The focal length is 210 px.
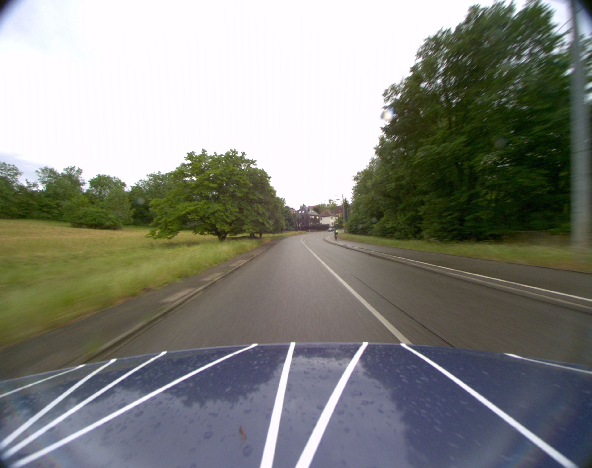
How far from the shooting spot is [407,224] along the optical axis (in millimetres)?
22975

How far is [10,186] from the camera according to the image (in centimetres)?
5210

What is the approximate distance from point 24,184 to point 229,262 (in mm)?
78769

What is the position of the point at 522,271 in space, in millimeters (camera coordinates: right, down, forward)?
(7472, 1250, 7199)

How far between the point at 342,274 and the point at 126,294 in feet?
22.3

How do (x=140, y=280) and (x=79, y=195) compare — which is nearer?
(x=140, y=280)

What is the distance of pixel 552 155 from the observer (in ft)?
47.0

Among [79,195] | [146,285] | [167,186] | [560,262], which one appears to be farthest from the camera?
[167,186]

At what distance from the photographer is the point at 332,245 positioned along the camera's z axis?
24.8 m

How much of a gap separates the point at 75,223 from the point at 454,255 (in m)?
65.2

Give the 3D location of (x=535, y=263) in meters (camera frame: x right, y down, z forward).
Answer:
(8.11, 1.00, 7.39)

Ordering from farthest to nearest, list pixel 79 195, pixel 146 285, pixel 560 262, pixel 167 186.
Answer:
pixel 167 186
pixel 79 195
pixel 560 262
pixel 146 285

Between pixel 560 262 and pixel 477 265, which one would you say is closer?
pixel 560 262

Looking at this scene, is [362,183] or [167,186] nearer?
[362,183]

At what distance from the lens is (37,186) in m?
52.6

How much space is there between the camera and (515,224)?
14.0 m

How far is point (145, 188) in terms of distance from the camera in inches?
2667

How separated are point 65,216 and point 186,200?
194 ft

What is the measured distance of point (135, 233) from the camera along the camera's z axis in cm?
4358

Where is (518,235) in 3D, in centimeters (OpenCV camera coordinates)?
(1296, 8, 1271)

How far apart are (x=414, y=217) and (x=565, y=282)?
19570 mm

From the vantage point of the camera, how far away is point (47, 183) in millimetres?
60688

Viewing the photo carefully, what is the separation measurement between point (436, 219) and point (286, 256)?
11.1 m
